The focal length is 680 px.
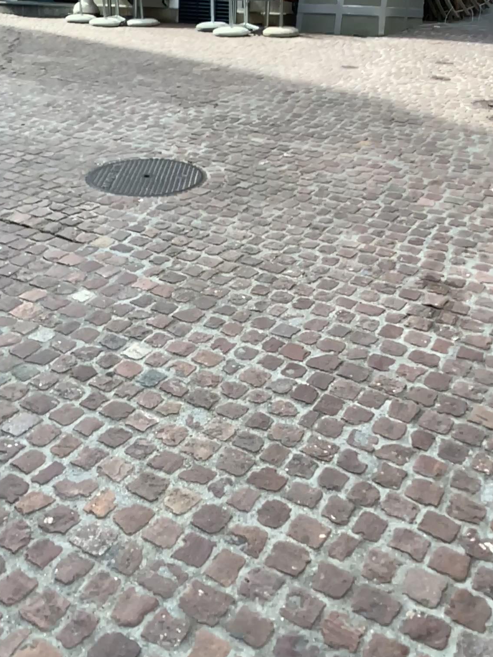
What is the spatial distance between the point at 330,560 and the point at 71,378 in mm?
1126

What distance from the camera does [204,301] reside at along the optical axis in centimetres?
286

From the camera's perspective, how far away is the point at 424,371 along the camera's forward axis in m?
2.45

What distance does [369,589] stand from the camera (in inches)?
64.9

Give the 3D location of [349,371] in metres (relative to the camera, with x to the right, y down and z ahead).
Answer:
(0.37, 0.16, 2.45)

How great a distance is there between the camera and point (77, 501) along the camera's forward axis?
1.86 m

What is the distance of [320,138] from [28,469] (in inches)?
146

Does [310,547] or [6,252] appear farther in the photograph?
[6,252]

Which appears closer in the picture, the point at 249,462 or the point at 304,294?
the point at 249,462

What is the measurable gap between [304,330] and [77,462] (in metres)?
1.07

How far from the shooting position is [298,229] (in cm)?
355

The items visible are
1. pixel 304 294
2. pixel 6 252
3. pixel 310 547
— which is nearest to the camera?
pixel 310 547

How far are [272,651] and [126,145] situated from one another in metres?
3.84

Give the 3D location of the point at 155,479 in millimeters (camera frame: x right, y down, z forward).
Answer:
(-262, 434, 1947)

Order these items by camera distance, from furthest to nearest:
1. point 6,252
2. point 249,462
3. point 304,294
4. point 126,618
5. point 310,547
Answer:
point 6,252 → point 304,294 → point 249,462 → point 310,547 → point 126,618

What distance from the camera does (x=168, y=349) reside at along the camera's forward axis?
8.31 ft

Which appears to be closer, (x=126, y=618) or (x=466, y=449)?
(x=126, y=618)

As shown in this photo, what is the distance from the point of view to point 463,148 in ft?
16.0

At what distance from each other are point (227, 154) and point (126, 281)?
74.0 inches

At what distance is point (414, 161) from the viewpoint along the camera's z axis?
4.59 metres

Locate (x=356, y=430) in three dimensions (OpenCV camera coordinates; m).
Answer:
(0.35, 0.33, 2.17)

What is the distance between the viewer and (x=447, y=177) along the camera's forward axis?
432 centimetres

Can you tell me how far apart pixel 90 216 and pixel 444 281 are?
71.9 inches
